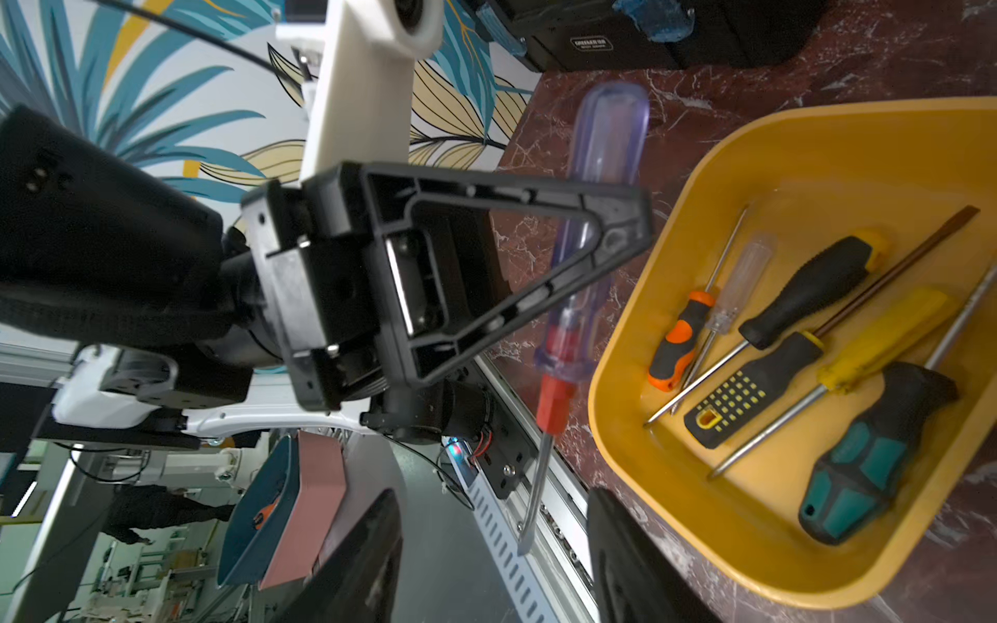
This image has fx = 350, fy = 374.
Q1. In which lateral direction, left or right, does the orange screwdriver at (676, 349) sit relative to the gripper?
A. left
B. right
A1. B. right

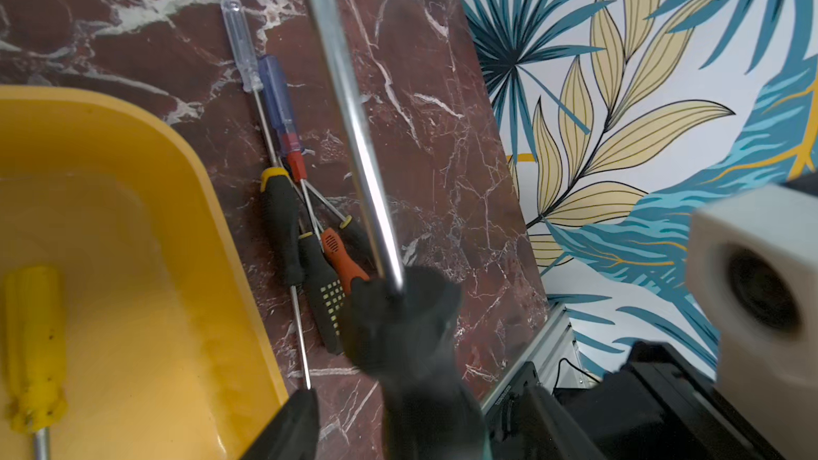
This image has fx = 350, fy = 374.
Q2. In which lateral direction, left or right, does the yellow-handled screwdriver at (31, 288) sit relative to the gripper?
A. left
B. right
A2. A. left

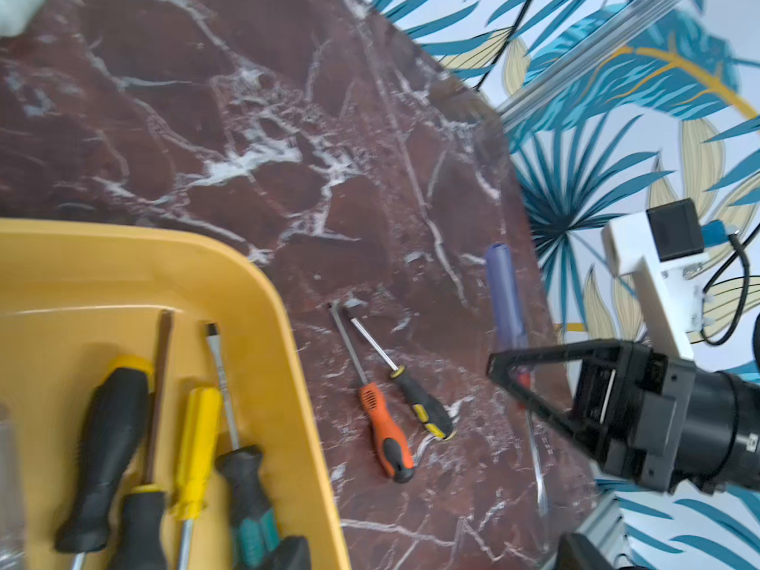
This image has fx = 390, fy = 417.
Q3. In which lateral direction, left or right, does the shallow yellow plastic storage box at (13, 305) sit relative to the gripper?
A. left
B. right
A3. A. left

